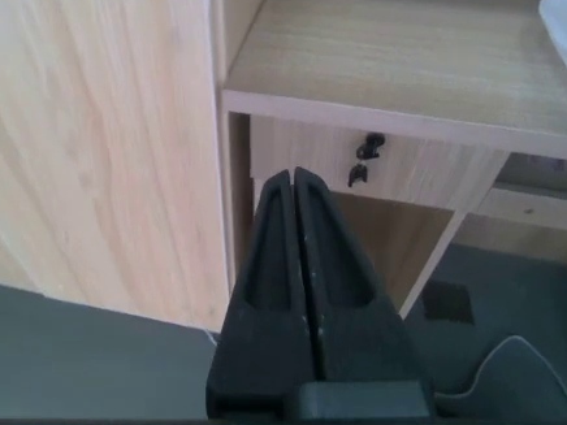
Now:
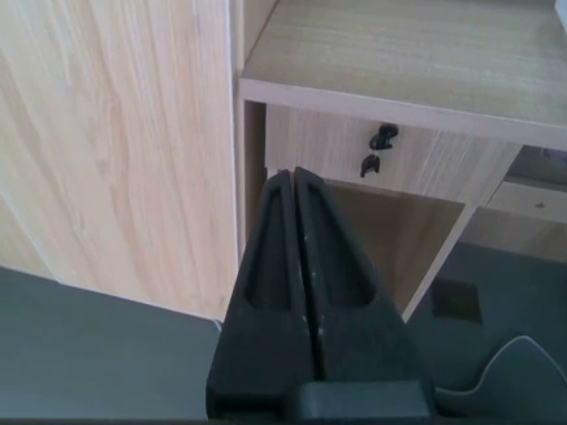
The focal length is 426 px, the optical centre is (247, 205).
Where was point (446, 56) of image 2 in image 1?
[432, 62]
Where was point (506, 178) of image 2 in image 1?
[495, 185]
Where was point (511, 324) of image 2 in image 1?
[503, 324]
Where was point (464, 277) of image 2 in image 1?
[456, 279]
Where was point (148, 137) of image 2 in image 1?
[131, 149]
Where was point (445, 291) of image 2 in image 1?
[437, 294]
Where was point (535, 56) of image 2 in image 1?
[520, 61]
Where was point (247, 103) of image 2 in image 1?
[231, 114]
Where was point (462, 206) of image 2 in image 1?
[451, 212]
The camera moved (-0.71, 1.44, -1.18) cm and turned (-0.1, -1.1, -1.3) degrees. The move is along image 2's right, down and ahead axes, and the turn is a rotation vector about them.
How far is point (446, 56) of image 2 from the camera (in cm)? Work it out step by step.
Same point in image 1: (432, 62)
Lens distortion: small
Corrected for the turn = (432, 62) rotated by (0.1, 1.1, 1.3) degrees = (445, 64)
Shift in y = 64 − 56 = 8 px, too small to triangulate
Depth by eye ≈ 52.6 cm
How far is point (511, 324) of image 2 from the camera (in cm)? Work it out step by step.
Same point in image 1: (503, 324)
Lens distortion: small
Corrected for the turn = (503, 324) rotated by (0.1, 1.1, 1.3) degrees = (511, 331)
Shift in y = 331 − 324 = 7 px, too small to triangulate
Depth by eye ≈ 108.9 cm
